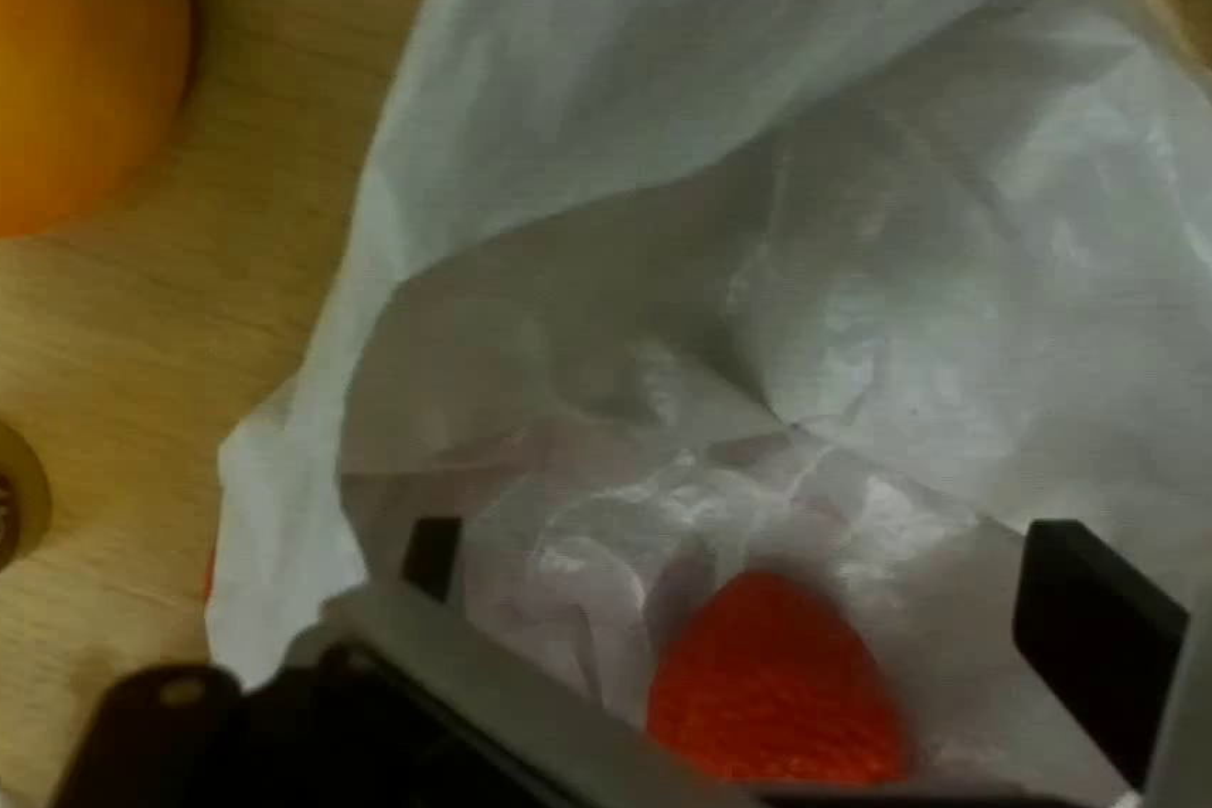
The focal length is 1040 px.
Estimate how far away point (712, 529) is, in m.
0.21
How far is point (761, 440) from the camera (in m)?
0.20
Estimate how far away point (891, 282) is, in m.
0.18
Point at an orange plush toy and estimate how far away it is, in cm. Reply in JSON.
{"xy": [775, 712], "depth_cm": 18.2}
